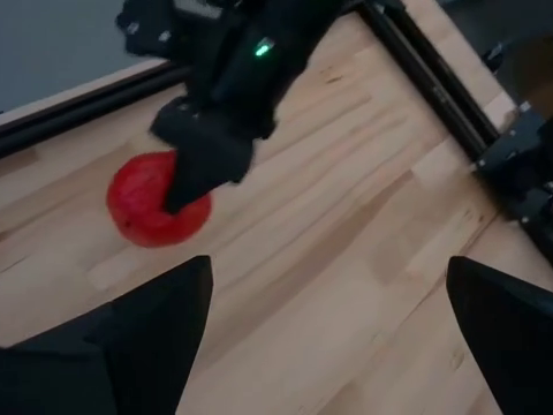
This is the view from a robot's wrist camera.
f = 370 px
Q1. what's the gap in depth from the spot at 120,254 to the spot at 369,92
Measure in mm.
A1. approximately 177 mm

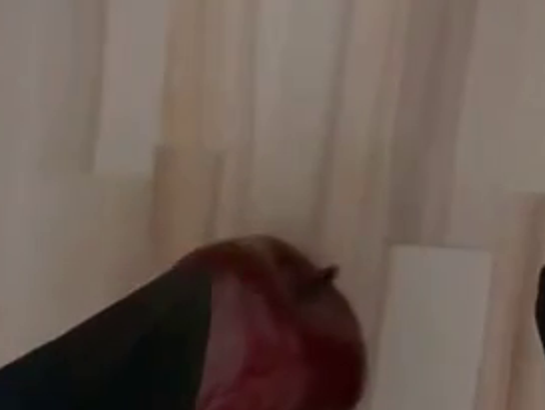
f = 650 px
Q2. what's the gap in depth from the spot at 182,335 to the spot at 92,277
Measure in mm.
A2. approximately 170 mm

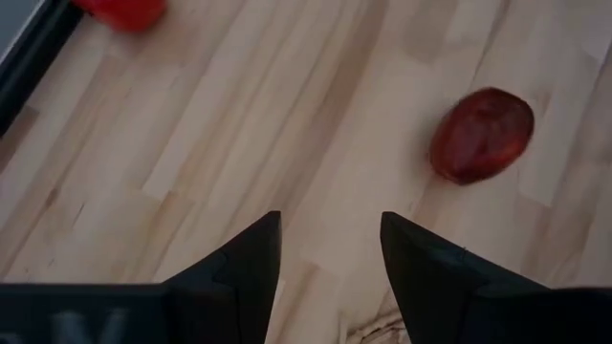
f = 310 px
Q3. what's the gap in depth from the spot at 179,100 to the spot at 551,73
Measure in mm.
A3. approximately 50 mm

